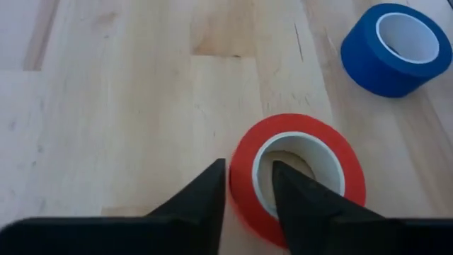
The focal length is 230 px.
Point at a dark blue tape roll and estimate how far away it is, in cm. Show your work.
Location: (391, 76)
Edge pixels: (360, 86), (428, 18)
Size in the image = √((428 − 360)² + (86 − 18)²) = 96 px
Physical size ≈ 6.3 cm
Depth = focal length × physical size ÷ size in the image = 230 × 6.3 ÷ 96 = 15.1 cm
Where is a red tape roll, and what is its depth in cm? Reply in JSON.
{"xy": [293, 133], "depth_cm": 10.8}
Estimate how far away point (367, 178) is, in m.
0.13
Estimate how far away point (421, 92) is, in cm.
16.0
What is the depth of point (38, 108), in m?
0.12
